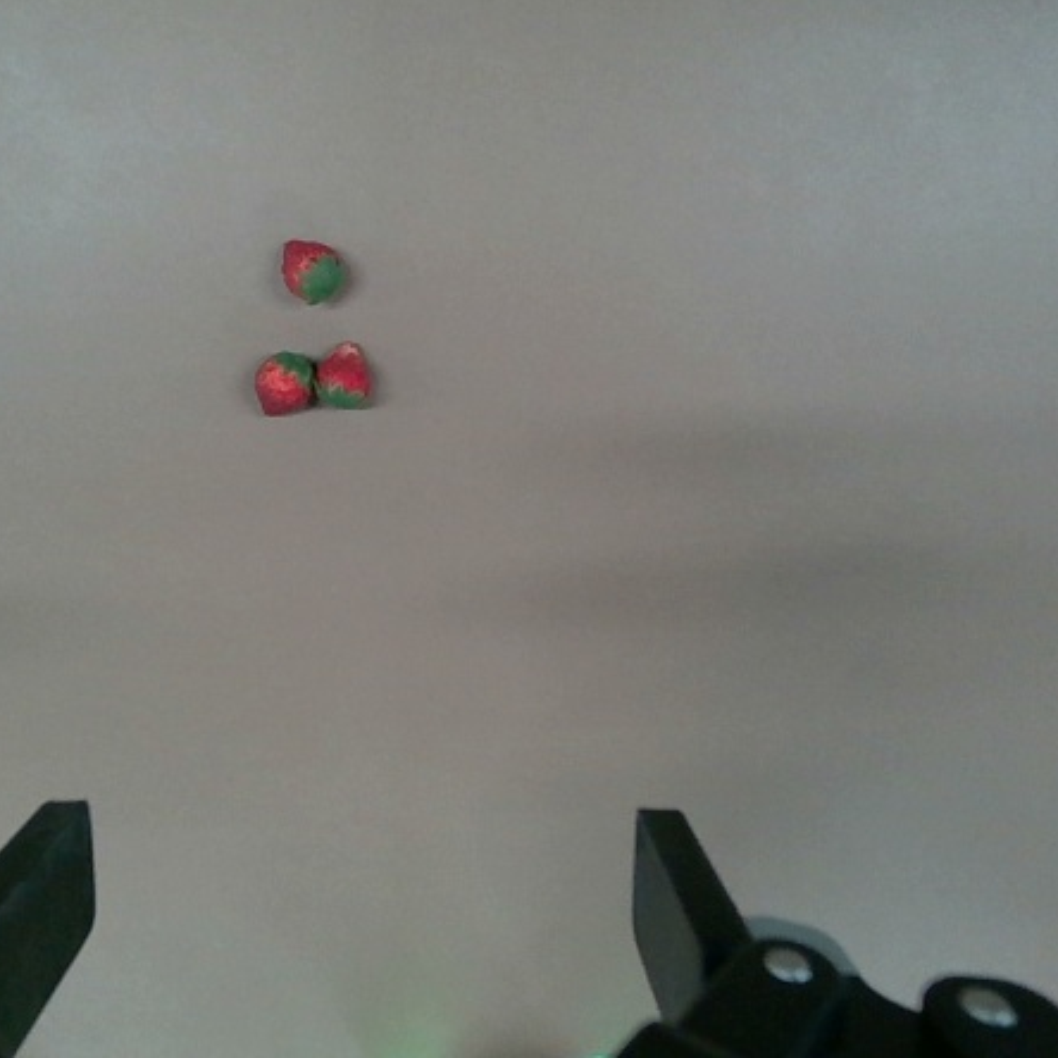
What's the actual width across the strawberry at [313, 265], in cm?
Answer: 3.5 cm
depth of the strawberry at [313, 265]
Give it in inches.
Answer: 19.5 in
